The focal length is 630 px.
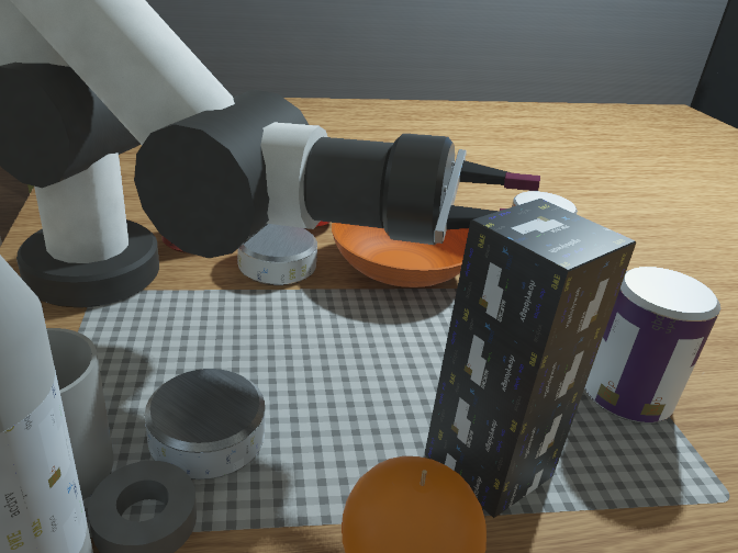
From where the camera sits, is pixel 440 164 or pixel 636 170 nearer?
pixel 440 164

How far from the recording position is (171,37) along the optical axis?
1.546ft

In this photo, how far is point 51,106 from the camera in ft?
1.598

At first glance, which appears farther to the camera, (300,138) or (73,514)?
(300,138)

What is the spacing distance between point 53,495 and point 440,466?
0.208 metres

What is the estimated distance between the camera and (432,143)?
0.435 meters

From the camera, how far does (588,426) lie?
0.521 metres

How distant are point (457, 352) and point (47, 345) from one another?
9.64 inches

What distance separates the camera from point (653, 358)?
19.43 inches

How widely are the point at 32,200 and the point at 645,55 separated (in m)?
1.232

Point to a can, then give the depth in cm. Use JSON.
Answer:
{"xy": [279, 256], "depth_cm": 63.9}

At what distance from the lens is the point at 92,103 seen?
51.8 centimetres

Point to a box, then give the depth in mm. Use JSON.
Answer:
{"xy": [522, 346], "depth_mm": 370}

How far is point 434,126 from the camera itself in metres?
1.169

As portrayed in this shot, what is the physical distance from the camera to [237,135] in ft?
1.434

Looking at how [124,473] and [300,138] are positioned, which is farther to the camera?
[300,138]

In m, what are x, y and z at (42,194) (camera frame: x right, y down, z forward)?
(-0.297, -0.074, 0.560)

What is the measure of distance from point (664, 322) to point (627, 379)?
0.060 metres

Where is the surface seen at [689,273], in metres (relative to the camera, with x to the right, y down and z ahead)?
(0.375, -0.003, 0.765)
